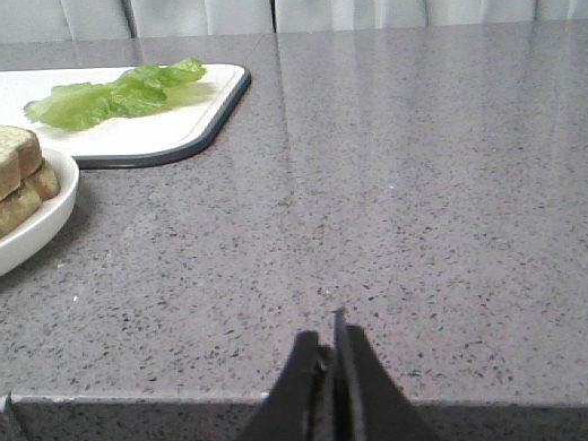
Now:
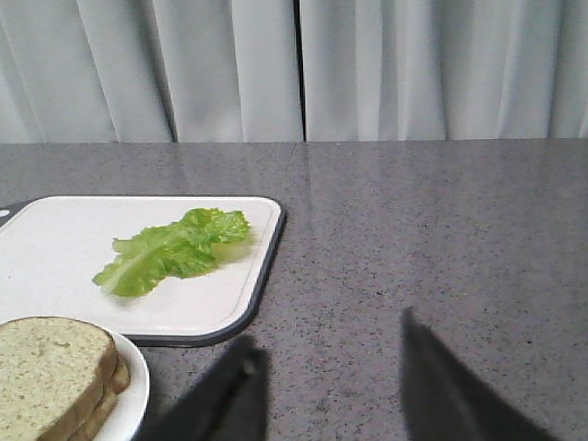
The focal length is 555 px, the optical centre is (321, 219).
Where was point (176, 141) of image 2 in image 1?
[135, 37]
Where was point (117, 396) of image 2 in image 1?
[42, 200]
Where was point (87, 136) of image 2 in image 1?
[38, 33]
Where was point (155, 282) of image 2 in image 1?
[98, 120]
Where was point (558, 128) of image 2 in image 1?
[544, 12]
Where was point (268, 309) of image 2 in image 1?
[227, 140]
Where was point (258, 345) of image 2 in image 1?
[213, 164]
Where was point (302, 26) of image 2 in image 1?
out of view
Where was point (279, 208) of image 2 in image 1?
[243, 70]
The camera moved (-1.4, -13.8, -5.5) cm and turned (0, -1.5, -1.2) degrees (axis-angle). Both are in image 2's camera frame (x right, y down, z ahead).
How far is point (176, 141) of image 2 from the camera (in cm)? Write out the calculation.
In image 1: (135, 37)
Lens distortion: small
Without the rotation = (135, 37) rotated by (0, 1.5, 1.2) degrees = (155, 35)
Disparity in y = 35 - 141 = -106 px
Pixels from centre = 35 - 219 = -184 px
Depth = (focal length * move down - pixels from centre * move ahead) / disparity = (555 * (-13.8) - (-184) * (-5.5)) / (-106) = (-7659 - 1012) / (-106) = -8671 / (-106) = 81.8 cm
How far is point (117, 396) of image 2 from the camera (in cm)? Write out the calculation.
In image 1: (42, 200)
Lens distortion: small
Without the rotation = (42, 200) rotated by (0, 1.5, 1.2) degrees = (60, 195)
Disparity in y = 195 - 396 = -201 px
Pixels from centre = 195 - 219 = -24 px
Depth = (focal length * move down - pixels from centre * move ahead) / disparity = (555 * (-13.8) - (-24) * (-5.5)) / (-201) = (-7659 - 132) / (-201) = -7791 / (-201) = 38.8 cm
